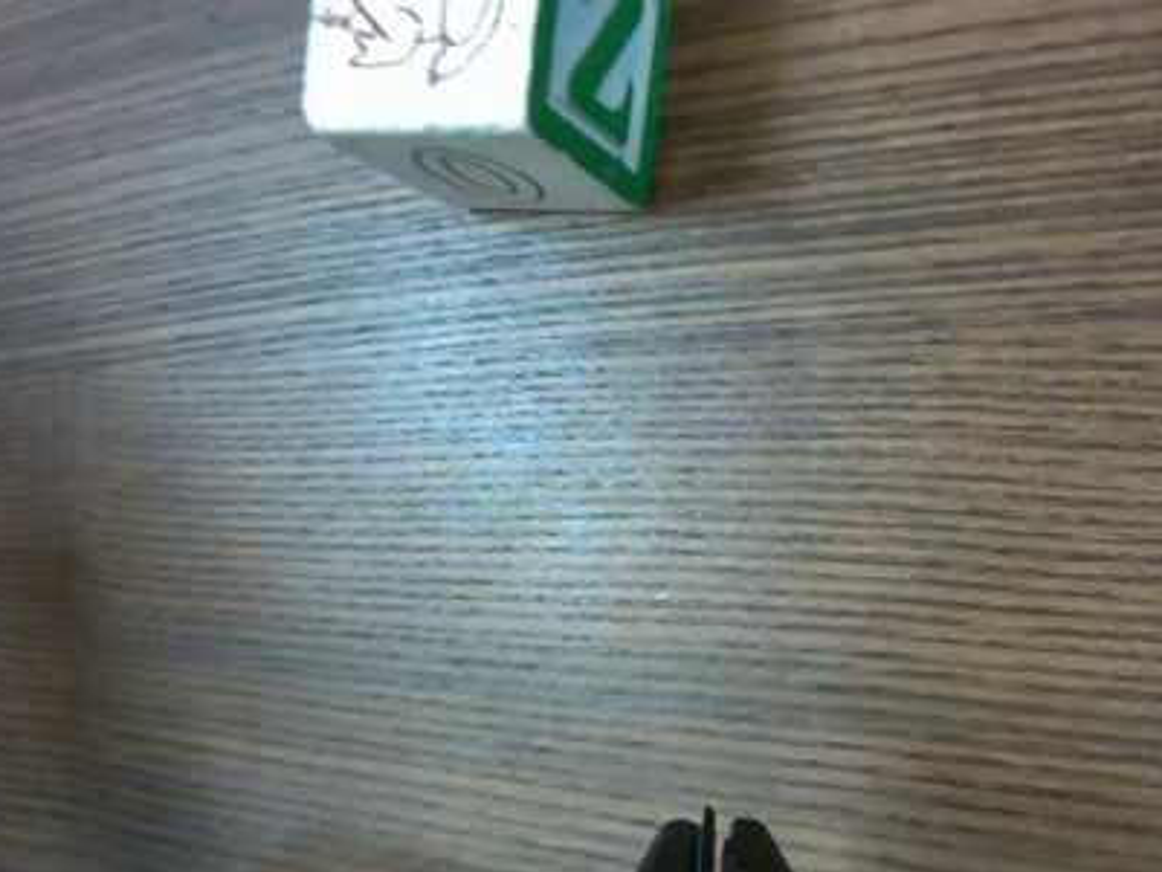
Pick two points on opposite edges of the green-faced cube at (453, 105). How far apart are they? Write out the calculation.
Real span ≈ 4.2 cm
Edge pixels: (305, 105), (659, 105)
Span in pixels = 659 − 305 = 354 px
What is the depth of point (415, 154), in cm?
11.1
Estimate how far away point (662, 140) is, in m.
0.12
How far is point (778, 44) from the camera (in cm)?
11.8
